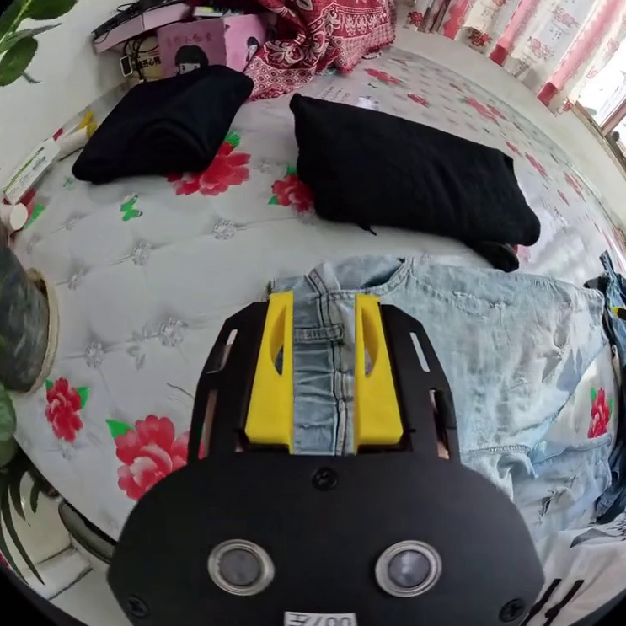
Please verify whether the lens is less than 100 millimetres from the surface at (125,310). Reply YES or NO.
NO
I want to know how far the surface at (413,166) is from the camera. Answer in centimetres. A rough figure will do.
Approximately 28 centimetres.
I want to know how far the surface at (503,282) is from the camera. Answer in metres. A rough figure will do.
It's roughly 0.31 metres from the lens.
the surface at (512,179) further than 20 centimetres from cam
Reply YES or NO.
YES
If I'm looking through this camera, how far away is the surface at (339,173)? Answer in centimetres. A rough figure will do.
The depth is 25 centimetres.
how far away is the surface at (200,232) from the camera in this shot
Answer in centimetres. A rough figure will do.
Its depth is about 27 centimetres.
